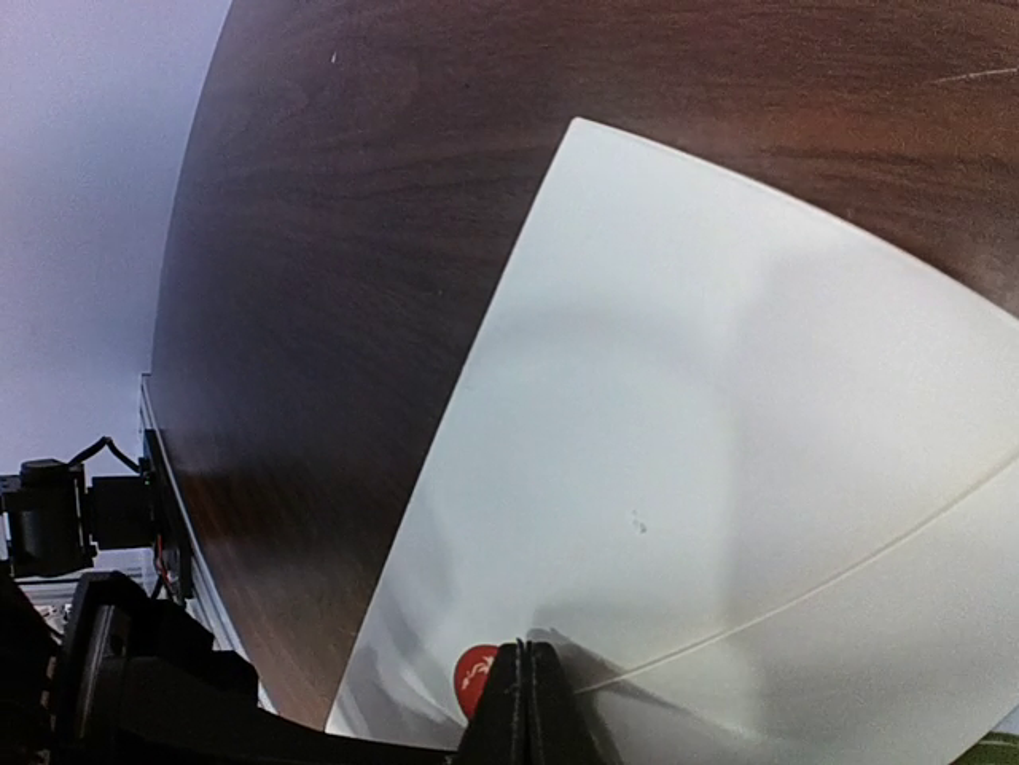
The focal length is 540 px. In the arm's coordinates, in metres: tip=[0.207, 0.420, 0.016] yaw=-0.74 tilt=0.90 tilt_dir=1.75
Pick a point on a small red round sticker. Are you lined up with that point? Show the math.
Small red round sticker: at (472, 670)
Spot straight below the gripper: (545, 660)
Gap right in the picture ≈ -0.019 m
Gap up in the picture ≈ -0.008 m
Picture right, in the arm's axes = (cos(yaw), sin(yaw)) = (cos(-0.74), sin(-0.74)) = (0.738, -0.674)
Picture up, in the arm's axes = (-sin(yaw), cos(yaw)) = (0.674, 0.738)
Move = gap right × picture right + gap up × picture up = -0.019 × (0.738, -0.674) + (-0.008) × (0.674, 0.738) = (-0.019, 0.007) m
Target = tip + move = (0.207, 0.420) + (-0.019, 0.007) = (0.188, 0.427) m
Distance to move = √((-0.019)² + 0.007²) = 0.02025 m
Lined up (within 0.02 m)? 0.02025 ≥ 0.02, so no
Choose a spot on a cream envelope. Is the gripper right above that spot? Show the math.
Cream envelope: at (720, 474)
Spot straight below the gripper: (545, 660)
Gap right in the picture ≈ 0.036 m
Gap up in the picture ≈ 0.038 m
Picture right, in the arm's axes = (cos(yaw), sin(yaw)) = (cos(-0.74), sin(-0.74)) = (0.738, -0.674)
Picture up, in the arm's axes = (-sin(yaw), cos(yaw)) = (0.674, 0.738)
Move = gap right × picture right + gap up × picture up = 0.036 × (0.738, -0.674) + 0.038 × (0.674, 0.738) = (0.052, 0.004) m
Target = tip + move = (0.207, 0.420) + (0.052, 0.004) = (0.259, 0.424) m
Distance to move = √(0.052² + 0.004²) = 0.052 m
Lined up (within 0.02 m)? 0.052 ≥ 0.02, so no
